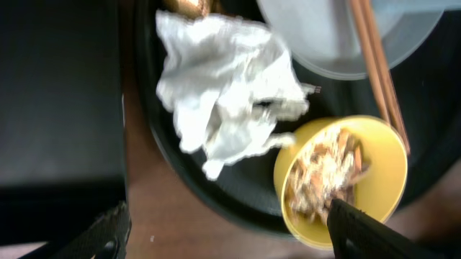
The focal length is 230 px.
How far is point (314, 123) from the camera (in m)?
0.211
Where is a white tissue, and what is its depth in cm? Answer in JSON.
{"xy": [227, 73], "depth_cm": 15.5}
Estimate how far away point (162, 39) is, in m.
0.177
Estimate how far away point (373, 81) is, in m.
0.198
